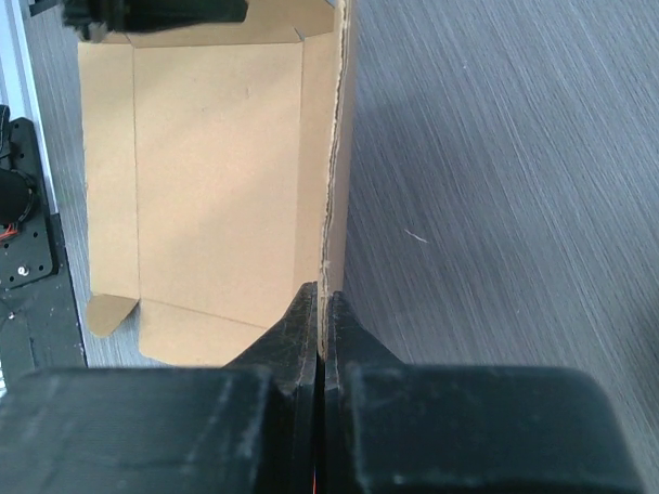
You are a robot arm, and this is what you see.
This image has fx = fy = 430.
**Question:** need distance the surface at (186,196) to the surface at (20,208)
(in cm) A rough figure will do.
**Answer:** About 25 cm.

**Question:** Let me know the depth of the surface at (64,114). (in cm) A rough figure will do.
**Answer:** About 50 cm.

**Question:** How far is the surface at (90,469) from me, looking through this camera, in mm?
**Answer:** About 30 mm.

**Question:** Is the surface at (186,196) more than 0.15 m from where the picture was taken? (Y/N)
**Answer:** Y.

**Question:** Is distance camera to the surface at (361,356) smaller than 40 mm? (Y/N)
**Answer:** N.

